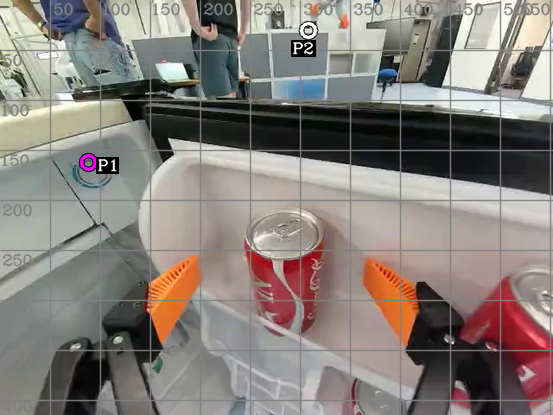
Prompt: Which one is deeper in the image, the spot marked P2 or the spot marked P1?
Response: the spot marked P2

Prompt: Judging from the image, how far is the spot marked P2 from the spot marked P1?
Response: around 354.8 cm

